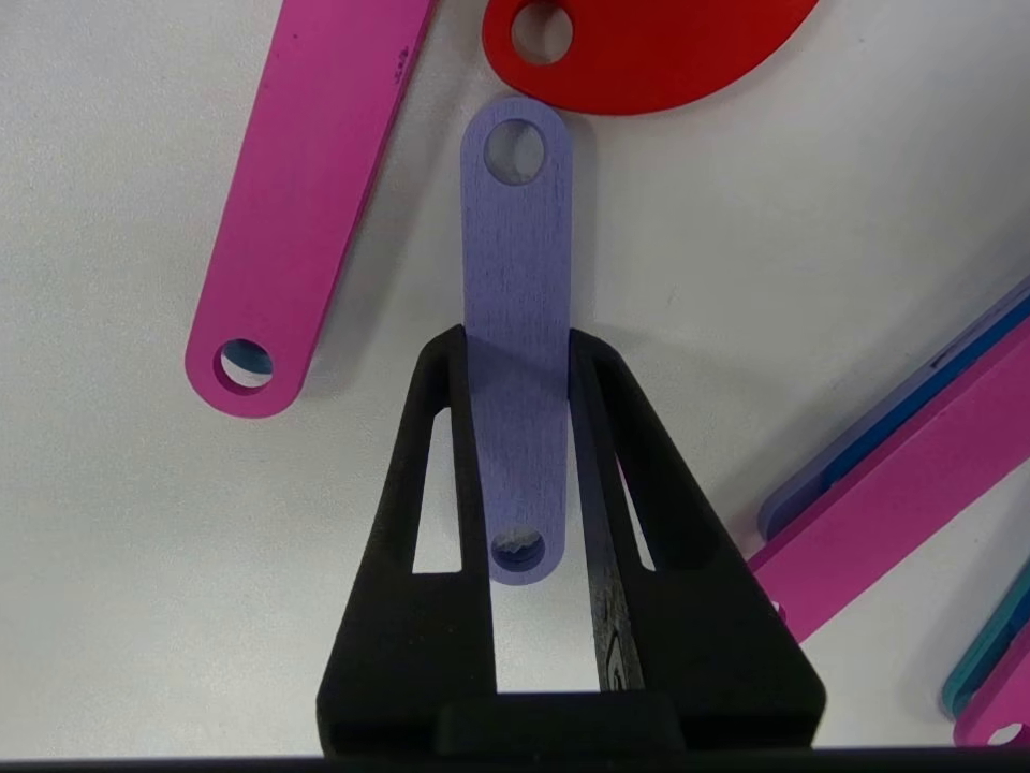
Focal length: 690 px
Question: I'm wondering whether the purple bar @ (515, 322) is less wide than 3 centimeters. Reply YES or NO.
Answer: YES

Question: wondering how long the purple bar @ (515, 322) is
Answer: 8.5 centimeters

